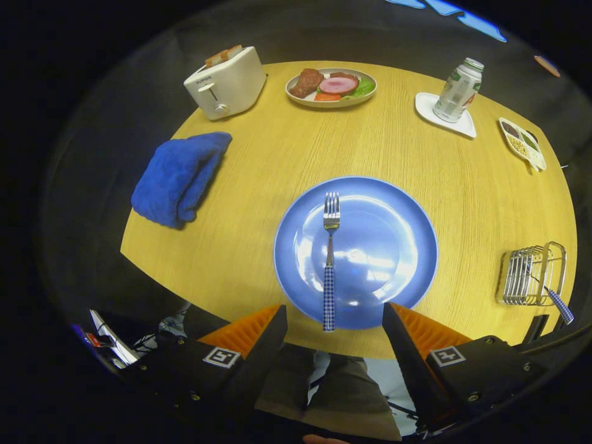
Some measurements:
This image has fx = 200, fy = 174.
Measured from the camera, the closer of pixel 404,87 and pixel 240,313 is pixel 240,313.
Pixel 502,274 sits 0.18 m from the camera.
From the viewpoint of this photo, pixel 434,206 is 0.25 m away.
From the viewpoint of this photo, pixel 252,269 is 0.28 m away.
